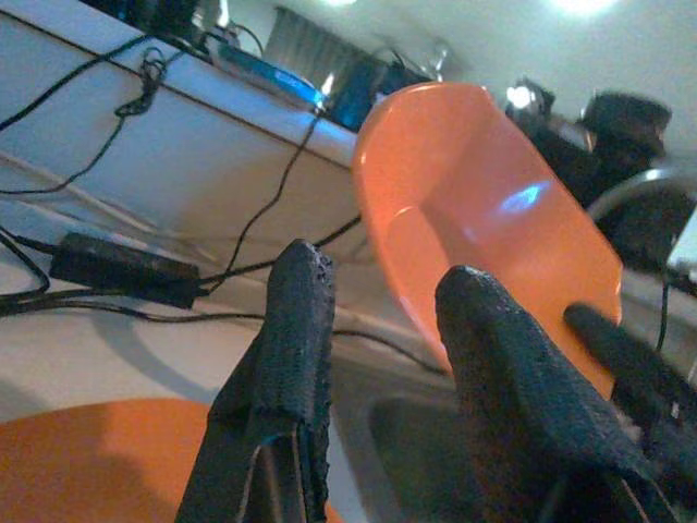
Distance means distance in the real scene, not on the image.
**Next, the distance between pixel (92, 186) and pixel (532, 223).**
40.3 cm

**Tell me the distance from the viewpoint to pixel (468, 154).**
27.1 cm

**Give me the range from the camera to pixel (407, 228).**
25.6 cm

**Could you estimate how far pixel (473, 153) is from the camera?**
27.2 cm

